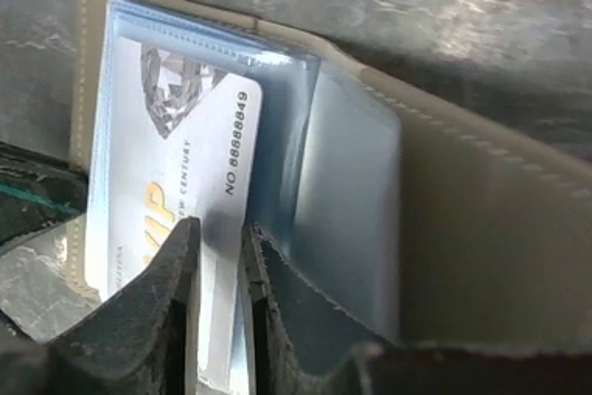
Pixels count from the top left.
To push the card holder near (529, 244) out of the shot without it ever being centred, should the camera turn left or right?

left

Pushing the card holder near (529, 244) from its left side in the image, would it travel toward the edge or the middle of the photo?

the edge

